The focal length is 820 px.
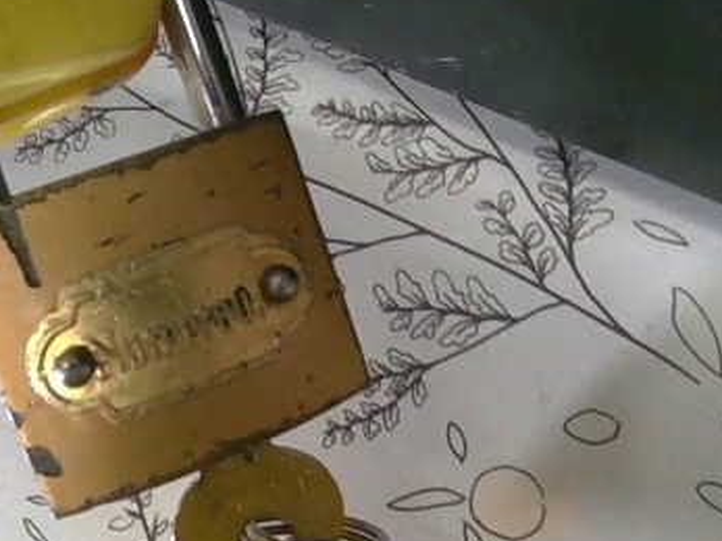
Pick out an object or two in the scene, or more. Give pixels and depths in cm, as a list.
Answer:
- brass padlock (163, 317): 6.3 cm

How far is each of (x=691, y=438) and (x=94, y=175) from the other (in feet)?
0.251

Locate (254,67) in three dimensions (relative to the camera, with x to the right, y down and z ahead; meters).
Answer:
(-0.017, -0.032, 0.126)

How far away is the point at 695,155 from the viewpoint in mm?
104

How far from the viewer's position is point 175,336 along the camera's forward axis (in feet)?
0.207

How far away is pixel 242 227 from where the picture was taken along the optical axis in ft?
0.215

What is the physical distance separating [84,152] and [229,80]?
0.069 m

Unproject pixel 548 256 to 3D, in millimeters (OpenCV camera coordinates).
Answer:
(24, -2, 110)

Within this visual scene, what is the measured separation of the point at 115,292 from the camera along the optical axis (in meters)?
0.061

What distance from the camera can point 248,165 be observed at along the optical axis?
66mm

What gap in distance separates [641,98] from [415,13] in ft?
0.102

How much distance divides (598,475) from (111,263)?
67mm

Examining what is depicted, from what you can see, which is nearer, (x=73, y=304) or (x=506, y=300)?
(x=73, y=304)

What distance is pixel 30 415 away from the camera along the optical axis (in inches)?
2.35

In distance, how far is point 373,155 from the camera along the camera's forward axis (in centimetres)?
11.8

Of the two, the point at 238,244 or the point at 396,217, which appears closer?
the point at 238,244

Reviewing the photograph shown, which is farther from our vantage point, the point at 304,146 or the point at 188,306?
the point at 304,146

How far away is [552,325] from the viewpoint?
0.351 ft
